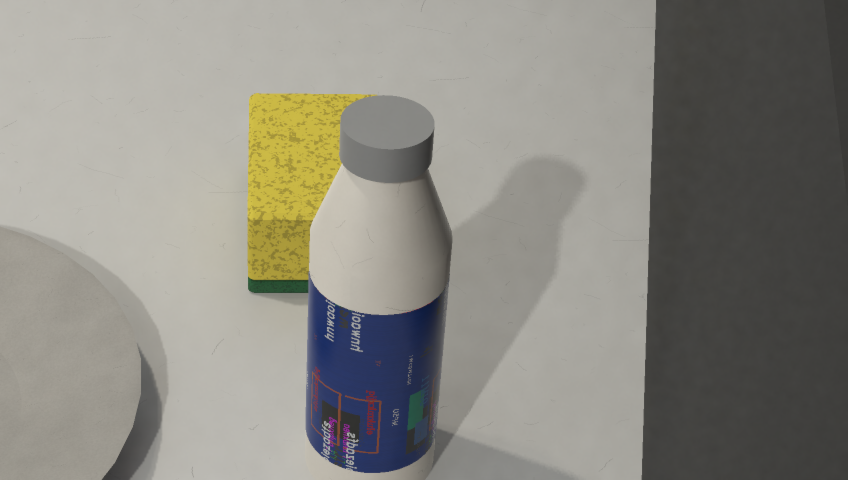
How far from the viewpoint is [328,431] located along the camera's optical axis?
0.617 m

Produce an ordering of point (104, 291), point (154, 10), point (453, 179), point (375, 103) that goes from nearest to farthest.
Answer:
point (375, 103)
point (104, 291)
point (453, 179)
point (154, 10)

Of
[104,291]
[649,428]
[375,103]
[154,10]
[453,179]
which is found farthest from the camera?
[154,10]

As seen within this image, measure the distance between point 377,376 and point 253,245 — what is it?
128mm

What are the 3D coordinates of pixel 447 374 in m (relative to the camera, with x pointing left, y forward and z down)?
(-0.009, 0.687, 0.053)

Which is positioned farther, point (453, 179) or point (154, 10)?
point (154, 10)

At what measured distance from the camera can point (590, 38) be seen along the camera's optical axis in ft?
2.911

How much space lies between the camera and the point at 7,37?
0.857 meters

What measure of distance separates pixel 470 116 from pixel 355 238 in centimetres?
27.3

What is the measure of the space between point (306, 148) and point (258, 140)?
2.1 cm

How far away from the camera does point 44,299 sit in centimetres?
68.8

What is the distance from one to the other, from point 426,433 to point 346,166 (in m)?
0.117

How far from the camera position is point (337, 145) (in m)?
0.733

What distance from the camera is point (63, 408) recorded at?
64.5cm

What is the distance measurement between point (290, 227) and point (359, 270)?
0.443 feet

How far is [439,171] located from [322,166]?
0.282 ft

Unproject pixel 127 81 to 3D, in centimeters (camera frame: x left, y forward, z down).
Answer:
(14.1, 83.3, -7.5)

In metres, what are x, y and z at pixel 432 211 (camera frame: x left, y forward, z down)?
(-0.003, 0.570, -0.009)

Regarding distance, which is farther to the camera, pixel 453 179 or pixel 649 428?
pixel 453 179

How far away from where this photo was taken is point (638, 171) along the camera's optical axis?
2.625ft

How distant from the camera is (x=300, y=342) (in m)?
0.696

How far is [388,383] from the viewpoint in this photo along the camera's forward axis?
59.6 centimetres
